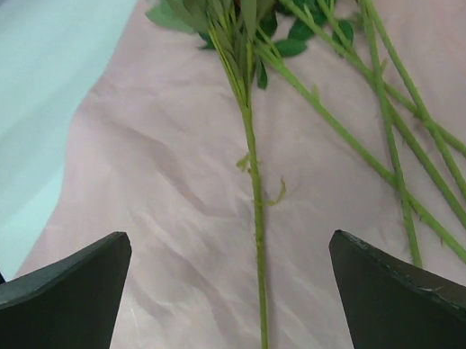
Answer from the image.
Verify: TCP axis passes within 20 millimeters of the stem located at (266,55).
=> no
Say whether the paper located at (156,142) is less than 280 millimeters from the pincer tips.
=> yes
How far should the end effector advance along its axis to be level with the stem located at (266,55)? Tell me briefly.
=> 199 millimeters along the approach axis.
